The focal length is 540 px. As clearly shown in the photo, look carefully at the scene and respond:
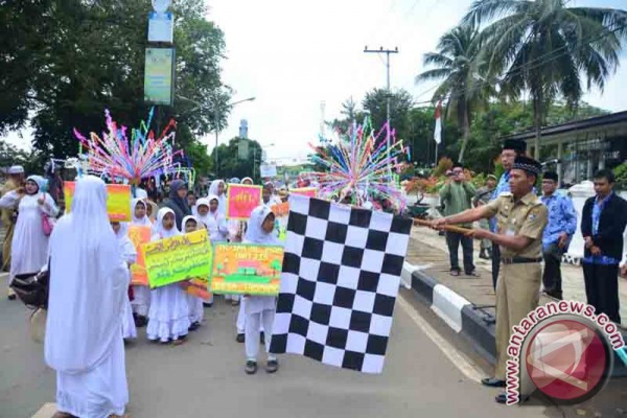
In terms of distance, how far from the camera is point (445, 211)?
9.37 meters

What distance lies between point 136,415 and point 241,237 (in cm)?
439

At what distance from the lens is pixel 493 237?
13.6 feet

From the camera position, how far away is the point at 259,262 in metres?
5.23

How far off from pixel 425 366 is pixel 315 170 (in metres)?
2.38

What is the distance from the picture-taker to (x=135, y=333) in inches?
227

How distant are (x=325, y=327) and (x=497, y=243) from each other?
1513mm

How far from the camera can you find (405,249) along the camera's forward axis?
13.4 ft

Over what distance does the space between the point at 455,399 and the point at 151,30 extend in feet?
69.8

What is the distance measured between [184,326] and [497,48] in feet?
66.3

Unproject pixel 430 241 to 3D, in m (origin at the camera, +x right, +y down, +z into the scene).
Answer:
(3.54, 0.97, 16.23)

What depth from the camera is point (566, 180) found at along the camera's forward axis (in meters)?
23.5

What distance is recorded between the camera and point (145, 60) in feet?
75.6

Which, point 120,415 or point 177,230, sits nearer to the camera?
point 120,415

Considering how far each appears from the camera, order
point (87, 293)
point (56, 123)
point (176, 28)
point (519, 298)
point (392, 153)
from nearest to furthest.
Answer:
point (87, 293) → point (519, 298) → point (392, 153) → point (56, 123) → point (176, 28)

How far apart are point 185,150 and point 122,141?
97.4 feet

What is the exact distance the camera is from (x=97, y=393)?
11.8 feet

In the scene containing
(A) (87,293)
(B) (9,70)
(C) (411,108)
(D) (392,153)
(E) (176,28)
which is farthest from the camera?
(C) (411,108)

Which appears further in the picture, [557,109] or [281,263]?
[557,109]

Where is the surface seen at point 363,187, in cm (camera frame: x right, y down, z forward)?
(50, -22, 536)

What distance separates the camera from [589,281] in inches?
241

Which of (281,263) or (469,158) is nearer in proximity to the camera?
(281,263)

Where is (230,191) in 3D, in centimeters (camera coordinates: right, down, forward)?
(-123, -26, 798)
